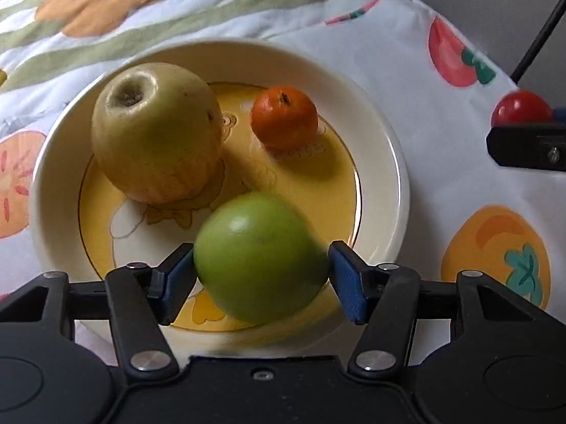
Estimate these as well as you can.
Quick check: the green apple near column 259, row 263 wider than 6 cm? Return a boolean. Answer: false
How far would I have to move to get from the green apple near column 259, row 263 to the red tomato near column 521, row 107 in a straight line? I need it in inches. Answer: 5.0 in
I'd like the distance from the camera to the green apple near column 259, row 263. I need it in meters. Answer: 0.121 m
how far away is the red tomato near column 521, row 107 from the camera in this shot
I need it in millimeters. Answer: 135 mm
